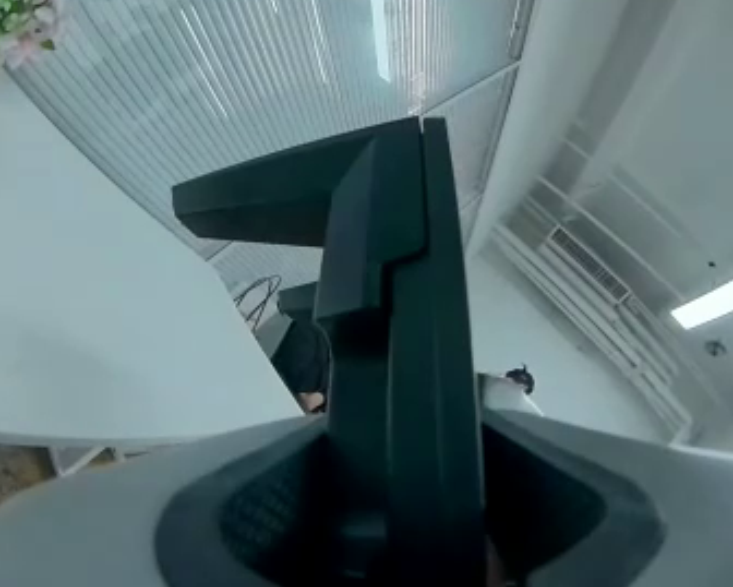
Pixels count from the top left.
Who's closer to the camera, the surface at (513, 319) or the surface at (664, 25)?
Answer: surface at (664, 25)
Checking: how far is the surface at (537, 328) from my camera right now (feet)? Just the number.
Answer: 9.1
If I'm looking through this camera, how far away is the surface at (583, 378) (feet)? Just the number.
Answer: 8.5
Which one is more distant from the lens: the surface at (673, 90) or the surface at (688, 420)?
Answer: surface at (688, 420)
What's the depth of the surface at (627, 254) in this frame (feet)? Just the number.
Answer: 7.7
